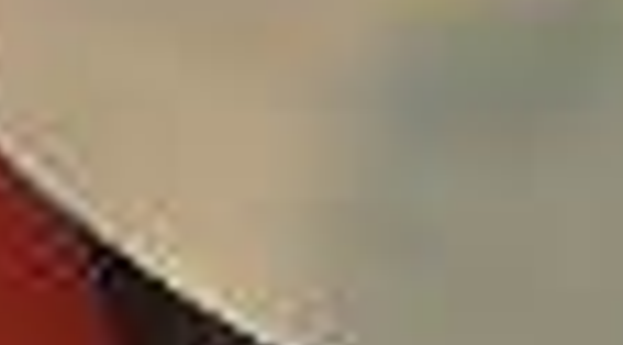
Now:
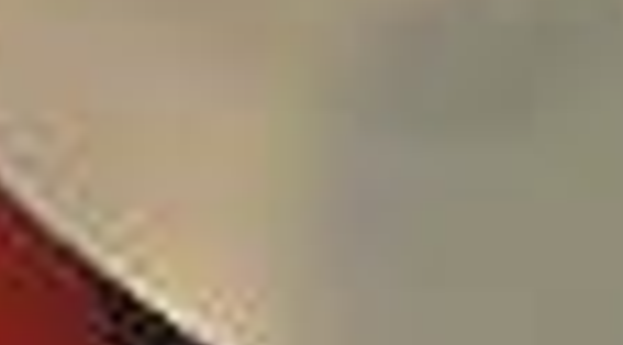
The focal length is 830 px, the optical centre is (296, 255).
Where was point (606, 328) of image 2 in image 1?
[605, 295]
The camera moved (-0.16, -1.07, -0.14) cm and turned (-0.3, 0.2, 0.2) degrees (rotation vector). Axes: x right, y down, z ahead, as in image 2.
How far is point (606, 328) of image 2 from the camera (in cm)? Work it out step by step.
Same point in image 1: (605, 295)
Lens distortion: too large to triangulate
Depth by eye ~ 22.4 cm
